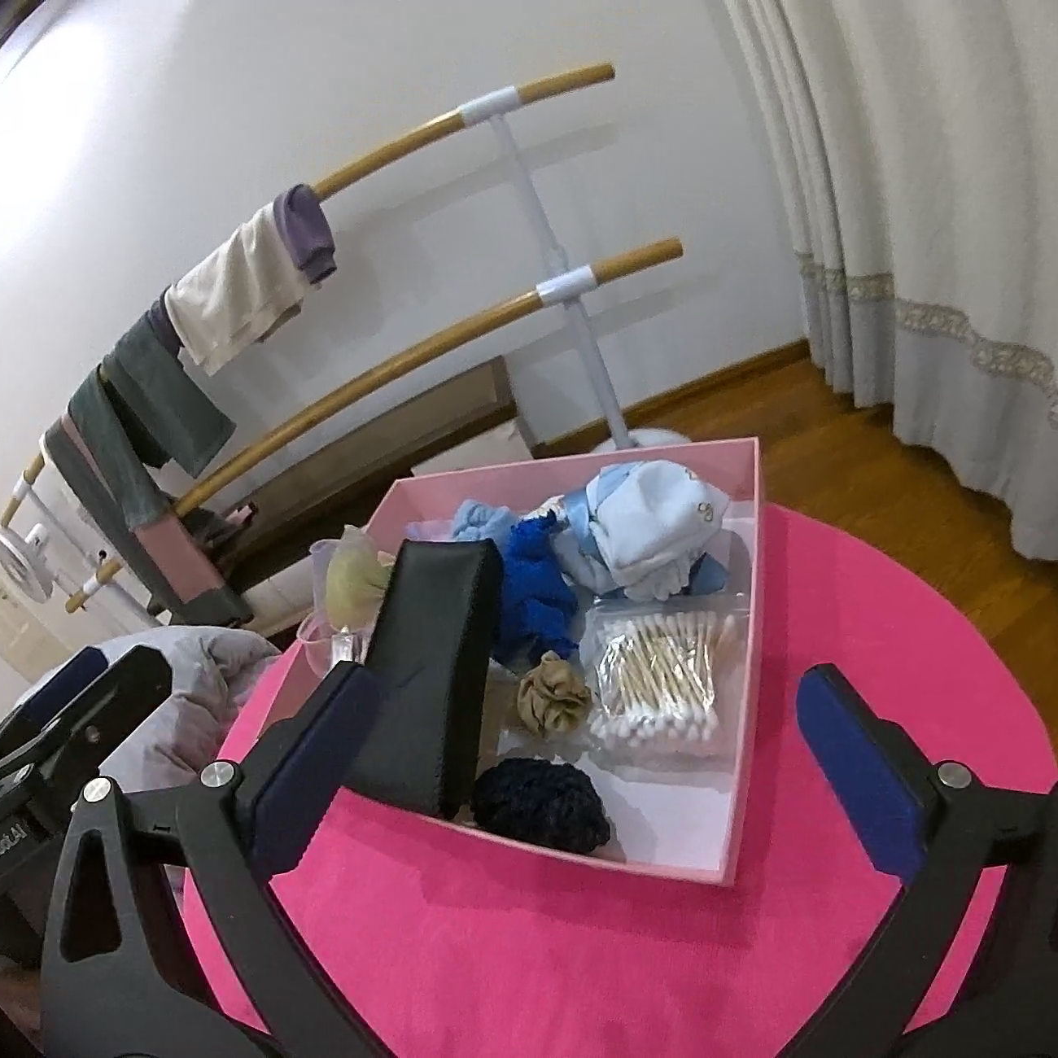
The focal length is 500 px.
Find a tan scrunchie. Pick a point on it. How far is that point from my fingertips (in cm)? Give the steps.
Where the fingertips would meet: at (587, 664), depth ≈ 12.9 cm
Tan scrunchie: at (553, 697), depth ≈ 23.0 cm
Ahead = object depth - fingertip depth = 23.0 - 12.9 = 10.1 cm
Right of the fingertips ≈ -1.5 cm
Down from the fingertips ≈ 4.5 cm
Distance = sqrt(ahead^2 + right^2 + down^2) = sqrt(10.1^2 + (-1.5)^2 + 4.5^2) = 11.2 cm
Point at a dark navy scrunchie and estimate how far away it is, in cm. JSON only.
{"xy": [541, 802], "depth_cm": 19.4}
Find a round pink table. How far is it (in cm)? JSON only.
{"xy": [549, 937], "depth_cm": 17.0}
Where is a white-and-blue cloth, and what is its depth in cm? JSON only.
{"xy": [655, 522], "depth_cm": 22.9}
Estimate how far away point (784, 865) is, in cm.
16.4
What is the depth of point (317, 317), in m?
1.212
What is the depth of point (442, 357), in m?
1.397
